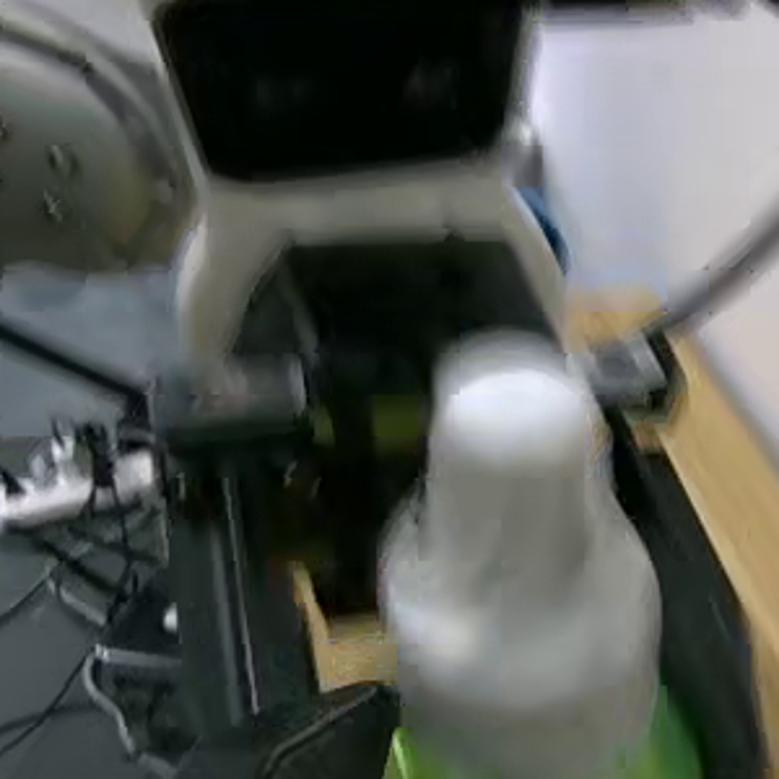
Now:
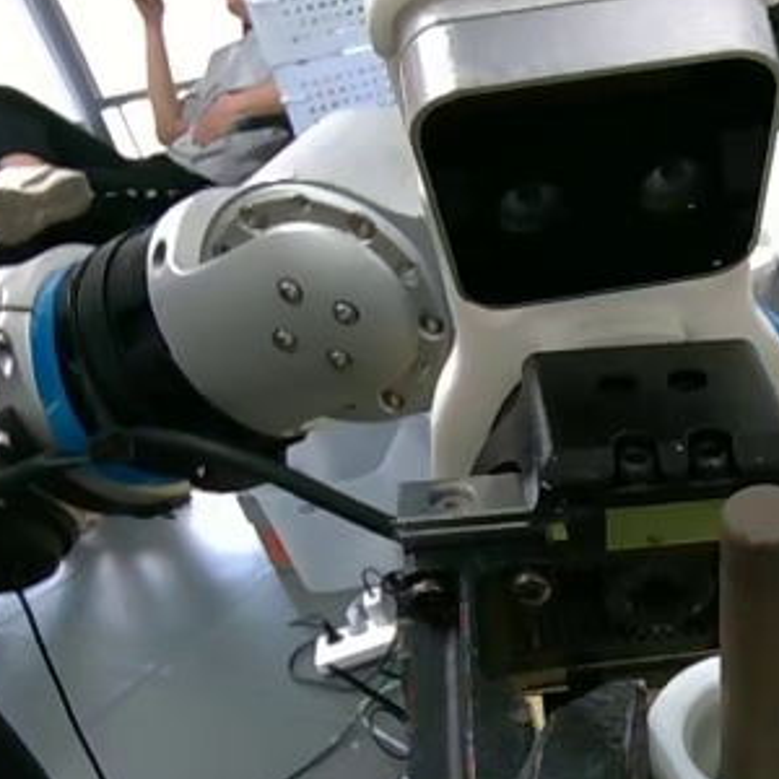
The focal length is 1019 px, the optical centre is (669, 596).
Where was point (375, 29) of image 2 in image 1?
out of view
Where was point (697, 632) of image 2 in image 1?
hidden
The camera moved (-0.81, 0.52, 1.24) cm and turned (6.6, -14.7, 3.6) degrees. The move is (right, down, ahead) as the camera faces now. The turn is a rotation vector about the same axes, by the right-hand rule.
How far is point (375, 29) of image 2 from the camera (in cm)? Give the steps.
Match in image 1: out of view, so can't triangulate
Estimated depth ≈ 11.9 cm
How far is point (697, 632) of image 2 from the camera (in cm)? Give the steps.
Match in image 1: hidden, so can't triangulate
Estimated depth ≈ 15.2 cm
